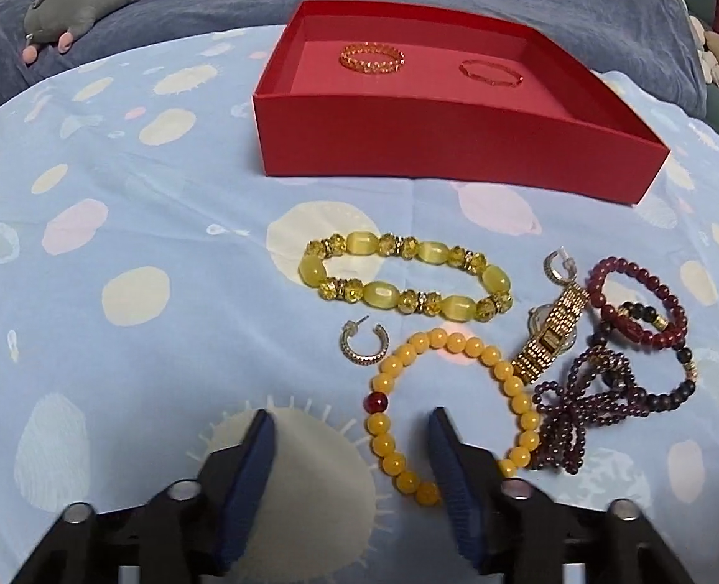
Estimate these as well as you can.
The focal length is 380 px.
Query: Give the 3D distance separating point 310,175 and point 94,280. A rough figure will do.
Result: 12 centimeters.
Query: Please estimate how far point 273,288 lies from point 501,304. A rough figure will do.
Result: 9 centimeters.
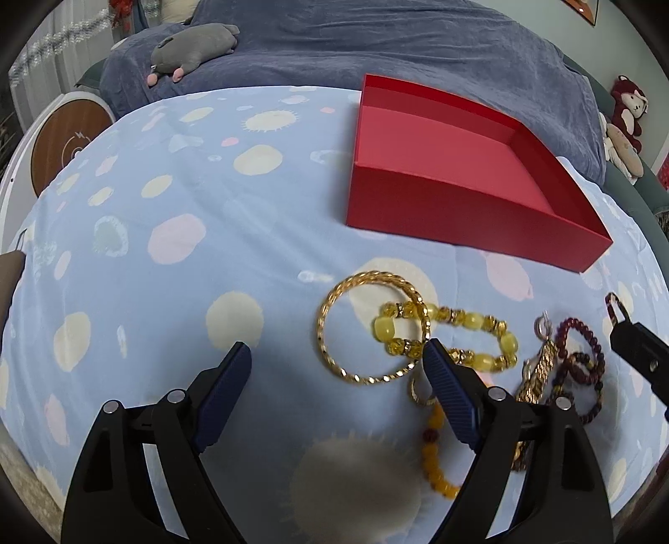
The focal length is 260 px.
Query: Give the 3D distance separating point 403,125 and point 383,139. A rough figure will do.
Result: 6 centimeters.
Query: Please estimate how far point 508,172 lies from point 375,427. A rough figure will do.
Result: 30 centimeters.
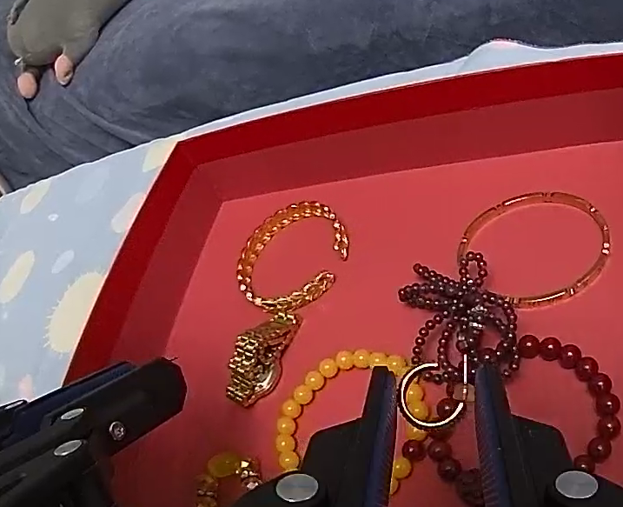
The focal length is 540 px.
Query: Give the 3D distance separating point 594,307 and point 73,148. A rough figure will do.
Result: 105 centimeters.
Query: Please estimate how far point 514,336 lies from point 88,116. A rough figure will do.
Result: 97 centimeters.
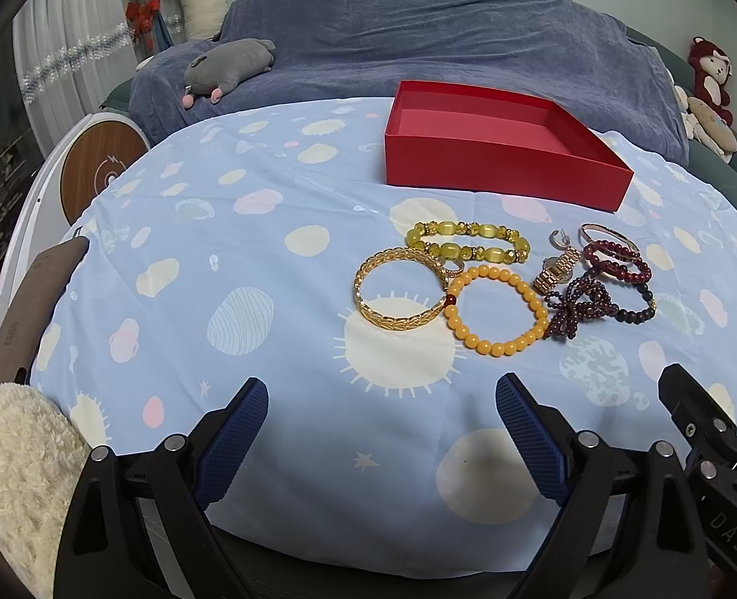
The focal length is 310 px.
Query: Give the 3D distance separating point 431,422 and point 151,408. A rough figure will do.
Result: 16 centimeters.
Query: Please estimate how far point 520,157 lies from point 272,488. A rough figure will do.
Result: 28 centimeters.
